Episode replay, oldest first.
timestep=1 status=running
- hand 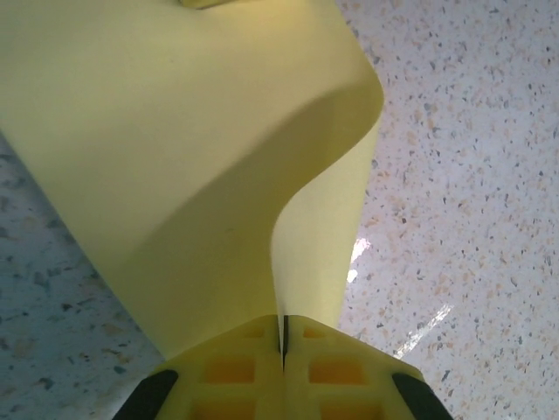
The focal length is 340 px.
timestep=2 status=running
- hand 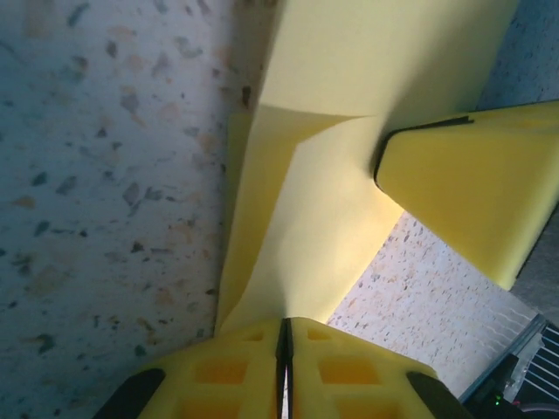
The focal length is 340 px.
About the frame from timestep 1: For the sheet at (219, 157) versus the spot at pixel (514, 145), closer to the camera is the sheet at (219, 157).
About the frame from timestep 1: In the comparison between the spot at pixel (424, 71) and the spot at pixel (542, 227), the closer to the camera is the spot at pixel (424, 71).
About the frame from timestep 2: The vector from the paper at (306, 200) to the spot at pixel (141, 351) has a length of 4.7 centimetres.
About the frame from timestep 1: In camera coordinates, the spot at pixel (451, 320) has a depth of 14.3 centimetres.
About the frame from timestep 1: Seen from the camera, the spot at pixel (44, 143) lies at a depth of 8.4 centimetres.
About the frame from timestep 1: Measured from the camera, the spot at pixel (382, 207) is 12.5 centimetres away.
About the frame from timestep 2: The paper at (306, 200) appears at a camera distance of 8.1 centimetres.
